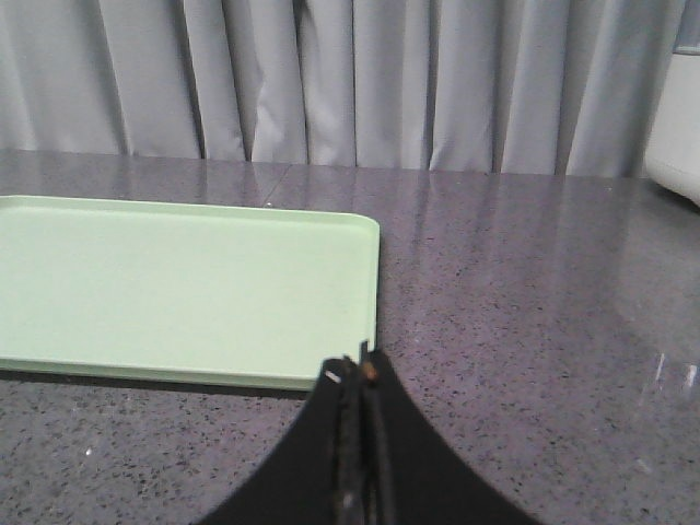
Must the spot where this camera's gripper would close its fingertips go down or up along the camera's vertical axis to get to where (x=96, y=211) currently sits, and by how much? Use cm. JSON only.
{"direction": "up", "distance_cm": 6.8}

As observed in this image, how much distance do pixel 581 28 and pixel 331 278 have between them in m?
0.504

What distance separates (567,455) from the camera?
240 mm

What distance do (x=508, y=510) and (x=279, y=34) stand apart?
0.709 meters

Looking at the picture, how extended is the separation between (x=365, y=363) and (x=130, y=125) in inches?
28.87

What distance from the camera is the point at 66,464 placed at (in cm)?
22.7

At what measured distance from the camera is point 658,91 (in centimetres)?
69.3

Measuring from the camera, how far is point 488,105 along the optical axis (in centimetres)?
70.5

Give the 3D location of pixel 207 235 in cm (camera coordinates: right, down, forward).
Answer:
(-12.2, -1.2, 47.2)

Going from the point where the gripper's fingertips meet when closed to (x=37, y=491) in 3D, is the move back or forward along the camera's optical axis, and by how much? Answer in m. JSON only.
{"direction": "forward", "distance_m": 0.096}

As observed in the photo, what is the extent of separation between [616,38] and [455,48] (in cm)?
19.4

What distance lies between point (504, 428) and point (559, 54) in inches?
22.16

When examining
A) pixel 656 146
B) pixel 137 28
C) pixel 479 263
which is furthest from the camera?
pixel 137 28

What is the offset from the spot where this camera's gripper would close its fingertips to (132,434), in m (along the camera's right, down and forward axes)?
(-0.099, 0.051, 0.128)

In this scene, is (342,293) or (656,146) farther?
(656,146)

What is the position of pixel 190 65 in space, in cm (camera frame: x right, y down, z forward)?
(-20.9, -24.8, 72.7)

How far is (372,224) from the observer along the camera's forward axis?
0.487 metres

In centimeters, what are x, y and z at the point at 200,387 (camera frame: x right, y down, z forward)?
(-7.5, 7.1, 27.7)

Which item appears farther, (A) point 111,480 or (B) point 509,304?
(B) point 509,304

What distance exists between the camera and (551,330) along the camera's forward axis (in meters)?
0.342

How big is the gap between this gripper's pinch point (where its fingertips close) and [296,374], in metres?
0.176

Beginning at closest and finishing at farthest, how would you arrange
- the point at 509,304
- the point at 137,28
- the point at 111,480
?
the point at 111,480
the point at 509,304
the point at 137,28

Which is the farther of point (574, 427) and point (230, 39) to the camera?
point (230, 39)

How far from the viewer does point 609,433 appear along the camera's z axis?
0.255 m

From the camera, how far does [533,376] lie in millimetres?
294

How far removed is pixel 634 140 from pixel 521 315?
19.07 inches

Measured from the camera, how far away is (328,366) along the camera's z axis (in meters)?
0.109
